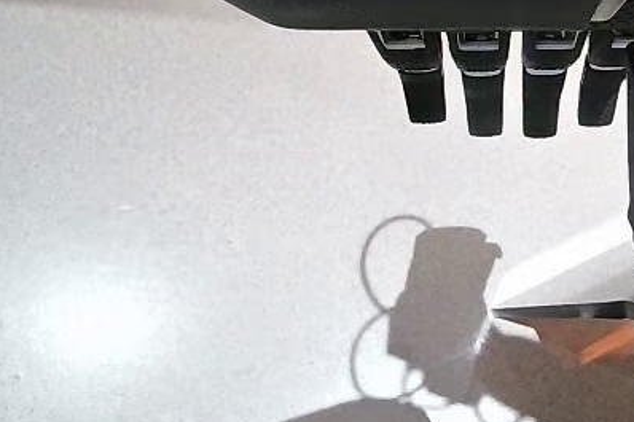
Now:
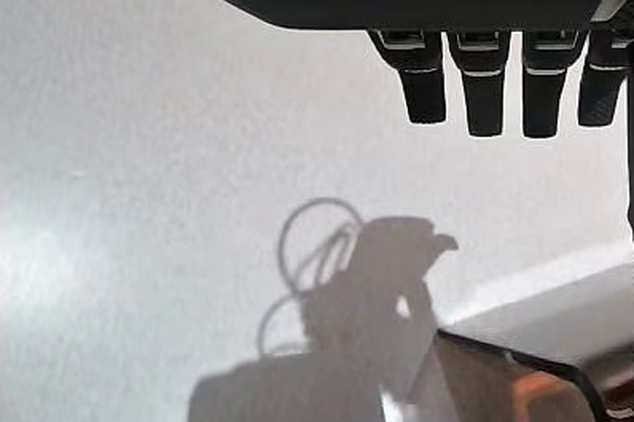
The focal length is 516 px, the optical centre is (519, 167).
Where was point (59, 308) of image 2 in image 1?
[124, 337]
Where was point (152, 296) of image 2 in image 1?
[209, 315]
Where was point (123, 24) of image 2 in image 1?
[145, 61]
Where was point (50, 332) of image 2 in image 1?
[118, 361]
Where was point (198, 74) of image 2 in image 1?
[222, 96]
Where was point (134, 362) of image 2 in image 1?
[202, 380]
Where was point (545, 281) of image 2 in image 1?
[594, 248]
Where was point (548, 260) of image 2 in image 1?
[594, 227]
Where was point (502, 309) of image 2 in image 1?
[554, 281]
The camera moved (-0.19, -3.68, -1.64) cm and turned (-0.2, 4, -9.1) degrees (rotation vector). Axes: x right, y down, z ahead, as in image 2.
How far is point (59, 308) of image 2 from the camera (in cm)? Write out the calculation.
Match in image 1: (124, 337)
Lens distortion: small
Corrected for the turn = (124, 337) rotated by (0.2, -4, 9.1) degrees = (40, 274)
Shift in y = 274 - 308 = -34 px
Pixels from centre = 274 - 167 = 107 px
Depth = (focal length × move down - pixels from centre × move ahead) / shift = (516 × (-3.68) - 107 × (-1.64)) / (-34) = (-1898.88 - (-175.48)) / (-34) = -1723.4 / (-34) = 50.7 cm
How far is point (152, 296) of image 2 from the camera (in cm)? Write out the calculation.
Match in image 1: (209, 315)
Lens distortion: small
Corrected for the turn = (209, 315) rotated by (0.2, -4, 9.1) degrees = (137, 264)
Shift in y = 264 - 296 = -32 px
Pixels from centre = 264 - 167 = 97 px
Depth = (focal length × move down - pixels from centre × move ahead) / shift = (516 × (-3.68) - 97 × (-1.64)) / (-32) = (-1898.88 - (-159.08)) / (-32) = -1739.8 / (-32) = 54.4 cm
